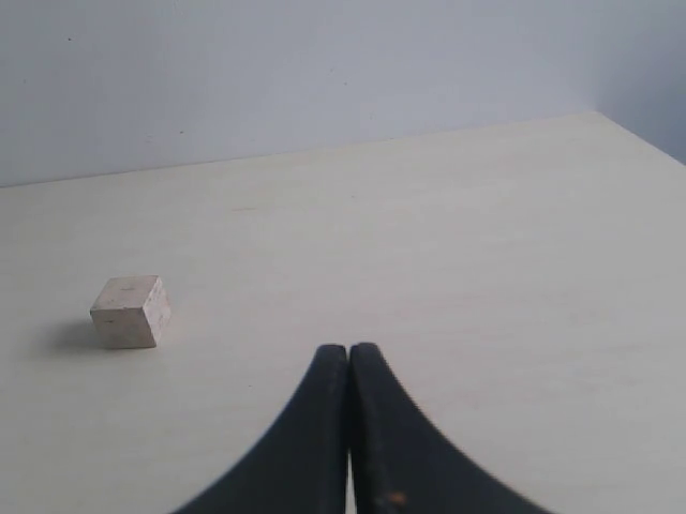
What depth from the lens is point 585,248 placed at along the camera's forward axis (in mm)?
452

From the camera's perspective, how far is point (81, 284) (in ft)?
1.53

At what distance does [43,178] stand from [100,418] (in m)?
0.42

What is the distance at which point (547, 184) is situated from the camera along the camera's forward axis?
551 mm

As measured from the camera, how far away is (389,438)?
7.9 cm

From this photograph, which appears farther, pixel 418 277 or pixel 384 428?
pixel 418 277

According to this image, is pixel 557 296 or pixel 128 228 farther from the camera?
pixel 128 228

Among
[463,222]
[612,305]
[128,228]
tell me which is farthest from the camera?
[128,228]

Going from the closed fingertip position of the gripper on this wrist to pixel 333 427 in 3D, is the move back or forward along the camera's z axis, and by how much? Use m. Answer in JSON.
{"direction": "back", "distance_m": 0.037}

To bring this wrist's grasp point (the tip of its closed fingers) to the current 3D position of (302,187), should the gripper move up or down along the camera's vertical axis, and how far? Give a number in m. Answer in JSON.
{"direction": "up", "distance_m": 0.088}

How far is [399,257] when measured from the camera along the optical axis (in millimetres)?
463

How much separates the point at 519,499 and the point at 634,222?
19.08 inches

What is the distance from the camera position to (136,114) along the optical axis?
2.060 feet

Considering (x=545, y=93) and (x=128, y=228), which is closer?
(x=128, y=228)

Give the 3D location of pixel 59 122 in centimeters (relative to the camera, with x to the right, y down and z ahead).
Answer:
(-32.9, -13.3, 62.2)

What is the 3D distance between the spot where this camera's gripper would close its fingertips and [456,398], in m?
0.23

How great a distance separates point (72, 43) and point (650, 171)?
62.9 centimetres

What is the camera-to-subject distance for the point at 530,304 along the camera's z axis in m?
0.40

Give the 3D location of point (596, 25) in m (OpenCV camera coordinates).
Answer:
(0.305, -0.253, 0.639)

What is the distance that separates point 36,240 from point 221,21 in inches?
11.81

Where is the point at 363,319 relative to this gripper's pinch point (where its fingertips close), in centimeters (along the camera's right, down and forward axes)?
(1.5, 2.9, 27.9)

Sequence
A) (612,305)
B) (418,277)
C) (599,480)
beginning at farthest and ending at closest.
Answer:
(418,277) > (612,305) > (599,480)

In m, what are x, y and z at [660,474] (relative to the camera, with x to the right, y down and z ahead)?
(0.168, 0.126, 0.280)

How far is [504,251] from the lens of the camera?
0.46 m

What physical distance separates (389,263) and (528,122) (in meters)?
0.36

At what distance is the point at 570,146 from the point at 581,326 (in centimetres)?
31.5

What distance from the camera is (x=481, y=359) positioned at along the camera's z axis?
1.171 ft
